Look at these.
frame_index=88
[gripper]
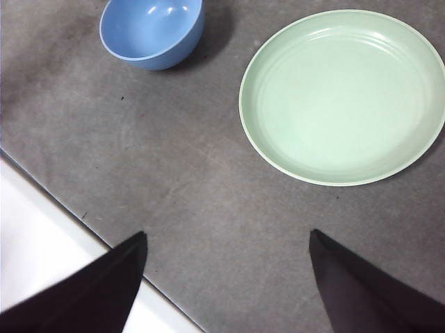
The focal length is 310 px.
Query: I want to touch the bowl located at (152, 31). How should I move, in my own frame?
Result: 0.105 m to the left, then 0.088 m up, then 0.366 m forward
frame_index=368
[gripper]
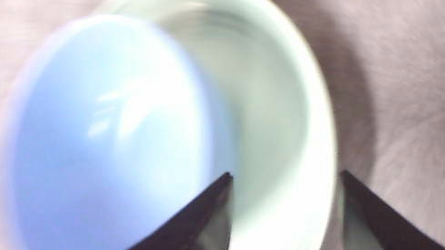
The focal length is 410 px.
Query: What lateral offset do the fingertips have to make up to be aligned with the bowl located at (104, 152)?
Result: 0.105 m to the left
